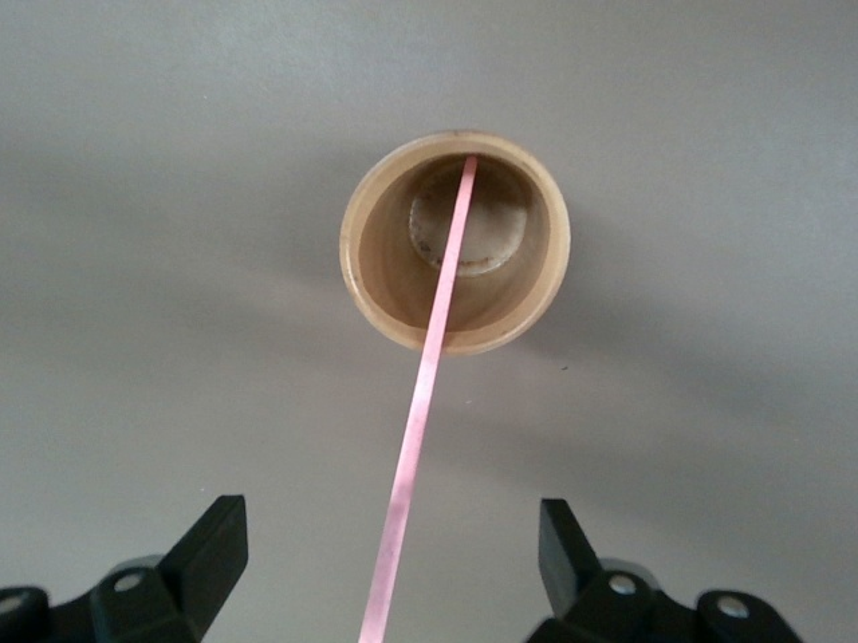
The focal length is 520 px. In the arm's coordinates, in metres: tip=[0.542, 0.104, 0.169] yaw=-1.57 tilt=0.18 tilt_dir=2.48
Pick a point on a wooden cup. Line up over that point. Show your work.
Wooden cup: at (370, 269)
Going straight down, the gripper lands at: (401, 499)
Gap right in the image ≈ -0.020 m
Gap up in the image ≈ 0.067 m
Image right, in the arm's axes = (cos(yaw), sin(yaw)) = (cos(-1.57), sin(-1.57)) = (0.001, -1.000)
Image up, in the arm's axes = (-sin(yaw), cos(yaw)) = (1.000, 0.001)
Move = gap right × image right + gap up × image up = -0.020 × (0.001, -1.000) + 0.067 × (1.000, 0.001) = (0.067, 0.020) m
Goal = tip + move = (0.542, 0.104) + (0.067, 0.020) = (0.609, 0.124) m
Length of the move = √(0.067² + 0.020²) = 0.070 m
Lined up already (within 0.02 m)? 0.070 ≥ 0.02, so no
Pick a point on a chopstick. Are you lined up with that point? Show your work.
Chopstick: at (421, 403)
Going straight down, the gripper lands at: (401, 499)
Gap right in the image ≈ 0.005 m
Gap up in the image ≈ 0.026 m
Image right, in the arm's axes = (cos(yaw), sin(yaw)) = (cos(-1.57), sin(-1.57)) = (0.001, -1.000)
Image up, in the arm's axes = (-sin(yaw), cos(yaw)) = (1.000, 0.001)
Move = gap right × image right + gap up × image up = 0.005 × (0.001, -1.000) + 0.026 × (1.000, 0.001) = (0.026, -0.005) m
Goal = tip + move = (0.542, 0.104) + (0.026, -0.005) = (0.568, 0.099) m
Length of the move = √(0.026² + (-0.005)²) = 0.026 m
Lined up (within 0.02 m)? 0.026 ≥ 0.02, so no
